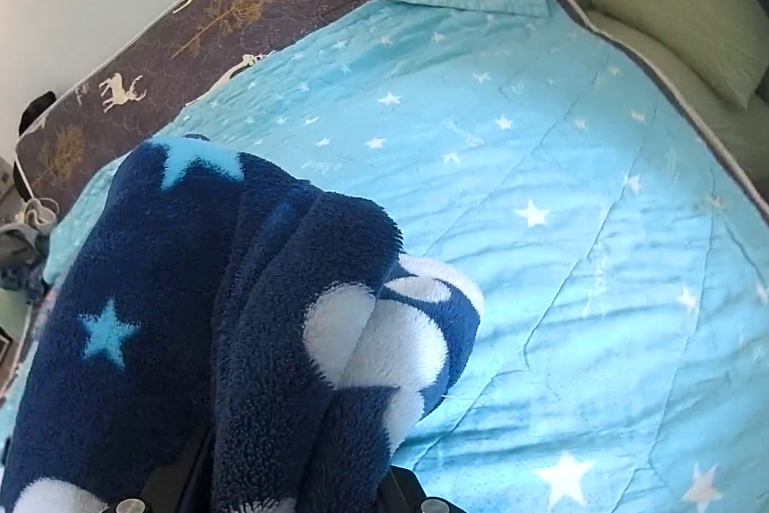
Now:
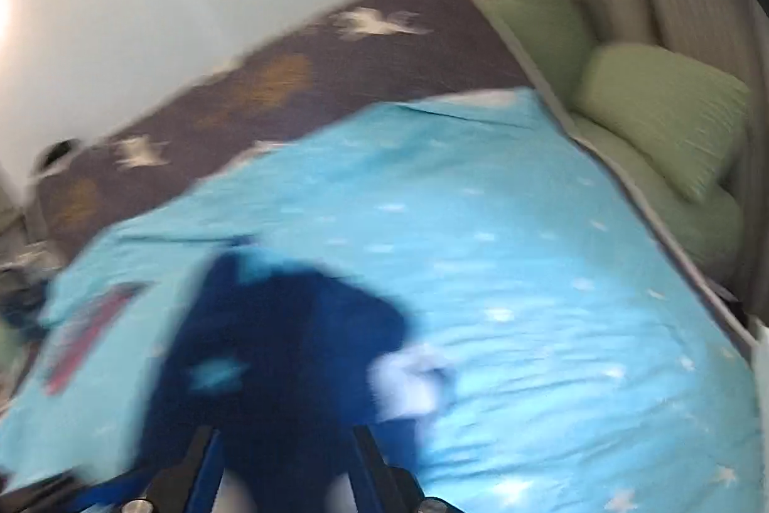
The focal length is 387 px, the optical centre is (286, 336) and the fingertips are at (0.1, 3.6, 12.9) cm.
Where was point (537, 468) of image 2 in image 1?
[600, 439]
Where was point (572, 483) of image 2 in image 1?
[649, 460]
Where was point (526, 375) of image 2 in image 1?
[575, 299]
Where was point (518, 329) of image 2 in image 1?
[558, 235]
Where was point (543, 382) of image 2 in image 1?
[598, 310]
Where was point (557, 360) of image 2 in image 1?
[613, 278]
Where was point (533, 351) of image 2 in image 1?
[581, 265]
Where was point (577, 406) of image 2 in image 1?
[646, 345]
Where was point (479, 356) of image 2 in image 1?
[512, 272]
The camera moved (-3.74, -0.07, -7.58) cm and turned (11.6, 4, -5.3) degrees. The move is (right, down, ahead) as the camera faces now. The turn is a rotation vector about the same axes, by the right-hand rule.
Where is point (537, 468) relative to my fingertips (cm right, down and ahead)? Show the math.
In image 1: (600, 439)
Lens distortion: noticeable, but triangulation still works here
Corrected for the turn = (600, 439) rotated by (-11.6, -4, 5.3) degrees = (567, 550)
Disparity in y = 550 - 468 = 82 px
Pixels from centre = 550 - 336 = 214 px
Depth = (focal length × move down - pixels from centre × move ahead) / disparity = (387 × (-0.07) - 214 × (-7.58)) / 82 = (-27.09 - (-1622.12)) / 82 = 1595.03 / 82 = 19.5 cm
Right of the camera ≈ 15.7 cm
Down from the camera ≈ 8.2 cm
Offset = (right, down, depth) - fingertips = (15.7, 8.2, 19.5) - (0.1, 3.6, 12.9) = (15.6, 4.6, 6.6) cm
Between the fingers? no
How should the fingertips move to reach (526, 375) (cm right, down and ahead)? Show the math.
In image 1: (575, 299)
Lens distortion: too large to triangulate
Depth ≈ 24.6 cm
Right of the camera ≈ 17.8 cm
Down from the camera ≈ 2.9 cm
Offset = (right, down, depth) - fingertips = (17.8, 2.9, 24.6) - (0.1, 3.6, 12.9) = (17.7, -0.7, 11.7) cm
Between the fingers? no
